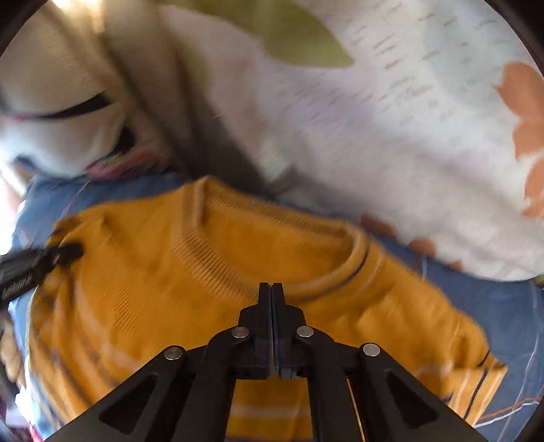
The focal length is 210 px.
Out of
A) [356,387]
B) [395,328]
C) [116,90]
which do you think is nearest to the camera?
[356,387]

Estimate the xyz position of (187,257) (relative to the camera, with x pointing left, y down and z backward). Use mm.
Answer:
(56, 24, -134)

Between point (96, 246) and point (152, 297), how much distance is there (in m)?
0.086

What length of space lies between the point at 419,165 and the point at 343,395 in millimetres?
130

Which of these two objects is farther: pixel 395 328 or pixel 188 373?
pixel 395 328

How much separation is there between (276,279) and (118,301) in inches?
4.61

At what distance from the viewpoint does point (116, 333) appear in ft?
0.343

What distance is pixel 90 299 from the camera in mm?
118

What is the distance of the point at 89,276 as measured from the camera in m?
0.130

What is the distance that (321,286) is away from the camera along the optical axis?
4.60 inches

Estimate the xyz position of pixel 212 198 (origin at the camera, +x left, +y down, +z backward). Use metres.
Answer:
(0.045, -0.018, -0.160)

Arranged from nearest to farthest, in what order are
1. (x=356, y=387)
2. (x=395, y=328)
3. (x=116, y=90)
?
(x=356, y=387), (x=395, y=328), (x=116, y=90)

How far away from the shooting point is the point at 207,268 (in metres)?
0.129

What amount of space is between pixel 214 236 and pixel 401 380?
13.6 centimetres

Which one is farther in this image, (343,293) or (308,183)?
(308,183)

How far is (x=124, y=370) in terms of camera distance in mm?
91

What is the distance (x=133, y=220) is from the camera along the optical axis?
160mm

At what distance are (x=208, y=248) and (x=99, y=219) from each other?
5.11 inches

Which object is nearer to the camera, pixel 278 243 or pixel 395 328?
pixel 395 328

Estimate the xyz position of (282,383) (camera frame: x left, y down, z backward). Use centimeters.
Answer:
(-0.6, 8.7, -9.1)

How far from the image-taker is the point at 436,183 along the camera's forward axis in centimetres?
11.2

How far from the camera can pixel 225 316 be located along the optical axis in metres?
0.115

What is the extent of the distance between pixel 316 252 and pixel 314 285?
25 millimetres
